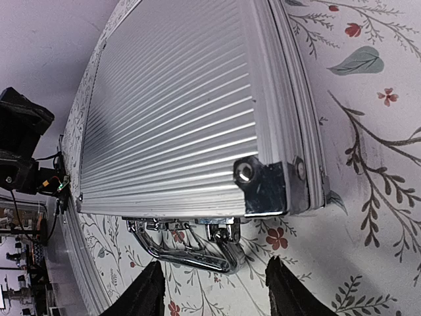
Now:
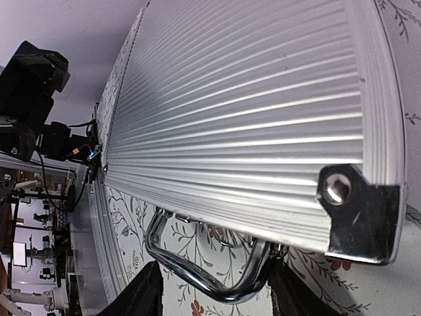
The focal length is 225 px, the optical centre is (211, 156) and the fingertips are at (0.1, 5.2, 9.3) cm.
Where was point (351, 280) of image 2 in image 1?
[290, 255]
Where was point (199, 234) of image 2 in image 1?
[166, 241]
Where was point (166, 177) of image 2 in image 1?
[134, 192]
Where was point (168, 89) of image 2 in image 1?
[130, 122]
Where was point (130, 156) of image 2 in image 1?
[102, 182]
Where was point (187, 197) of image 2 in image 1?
[152, 203]
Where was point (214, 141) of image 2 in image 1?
[166, 157]
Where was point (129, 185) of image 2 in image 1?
[104, 206]
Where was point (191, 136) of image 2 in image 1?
[150, 157]
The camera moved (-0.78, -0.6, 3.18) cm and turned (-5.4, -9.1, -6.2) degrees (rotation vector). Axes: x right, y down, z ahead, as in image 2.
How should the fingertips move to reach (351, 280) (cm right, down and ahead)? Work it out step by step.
Match in image 1: (290, 255)
Lens distortion: too large to triangulate
Depth ≈ 7.9 cm
Right of the camera ≈ 6.5 cm
Down from the camera ≈ 5.7 cm
Offset = (right, down, depth) - fingertips = (6.5, 5.7, 7.9) - (0.1, 5.2, 9.3) = (6.4, 0.5, -1.4) cm
If I closed now, would that point be between the fingertips? no
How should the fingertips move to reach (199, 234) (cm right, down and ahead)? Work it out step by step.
Match in image 1: (166, 241)
Lens distortion: too large to triangulate
Depth ≈ 16.6 cm
Right of the camera ≈ -0.9 cm
Down from the camera ≈ 6.0 cm
Offset = (right, down, depth) - fingertips = (-0.9, 6.0, 16.6) - (0.1, 5.2, 9.3) = (-1.0, 0.8, 7.3) cm
If I closed now, would that point be between the fingertips? no
